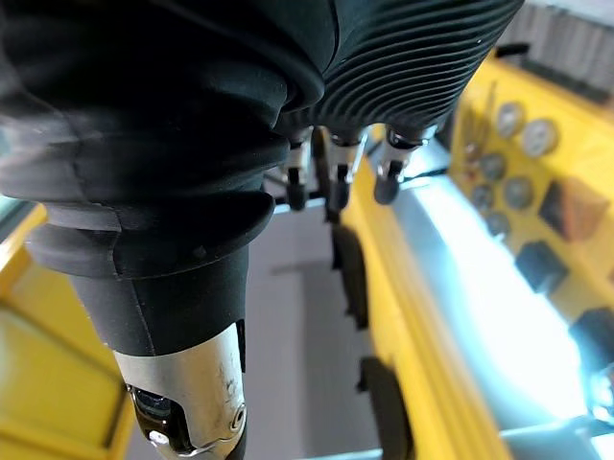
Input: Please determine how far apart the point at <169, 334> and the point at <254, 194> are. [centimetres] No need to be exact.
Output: 4 centimetres
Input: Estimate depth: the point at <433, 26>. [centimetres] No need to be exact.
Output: 8 centimetres
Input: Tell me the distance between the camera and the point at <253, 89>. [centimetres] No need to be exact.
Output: 6 centimetres
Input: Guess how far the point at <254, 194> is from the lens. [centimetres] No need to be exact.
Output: 7 centimetres
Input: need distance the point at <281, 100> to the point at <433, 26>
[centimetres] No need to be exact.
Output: 5 centimetres
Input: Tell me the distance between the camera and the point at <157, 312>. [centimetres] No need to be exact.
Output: 7 centimetres
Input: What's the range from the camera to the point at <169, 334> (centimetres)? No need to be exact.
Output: 7 centimetres
